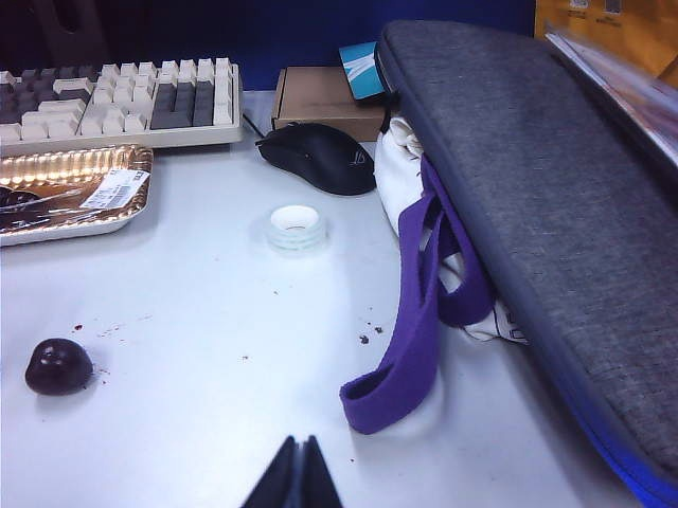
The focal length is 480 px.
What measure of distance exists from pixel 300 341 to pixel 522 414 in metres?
0.13

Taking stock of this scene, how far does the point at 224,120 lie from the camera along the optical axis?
46.1 centimetres

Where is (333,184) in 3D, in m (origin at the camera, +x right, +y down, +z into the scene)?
(-0.010, -0.059, 0.414)

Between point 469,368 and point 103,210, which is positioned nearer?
point 469,368

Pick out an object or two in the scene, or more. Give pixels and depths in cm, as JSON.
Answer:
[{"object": "grey bag", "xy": [530, 180], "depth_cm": 27.7}, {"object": "mouse", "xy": [319, 158], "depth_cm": 42.1}, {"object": "tape roll", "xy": [295, 224], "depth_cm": 36.5}]

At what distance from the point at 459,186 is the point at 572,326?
105mm

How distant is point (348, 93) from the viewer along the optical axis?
0.54 meters

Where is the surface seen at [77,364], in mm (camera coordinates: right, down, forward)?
(-138, 58, 250)

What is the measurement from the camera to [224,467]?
22.3 centimetres

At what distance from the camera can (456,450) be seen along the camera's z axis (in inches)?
9.02

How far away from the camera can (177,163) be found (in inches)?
18.45

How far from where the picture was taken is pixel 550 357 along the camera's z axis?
0.674 feet

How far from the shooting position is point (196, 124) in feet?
1.51

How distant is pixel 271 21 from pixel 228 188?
0.28 meters

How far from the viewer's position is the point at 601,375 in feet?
0.62

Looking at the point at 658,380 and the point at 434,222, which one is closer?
the point at 658,380

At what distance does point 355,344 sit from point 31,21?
1.834 feet

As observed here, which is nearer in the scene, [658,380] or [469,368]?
[658,380]
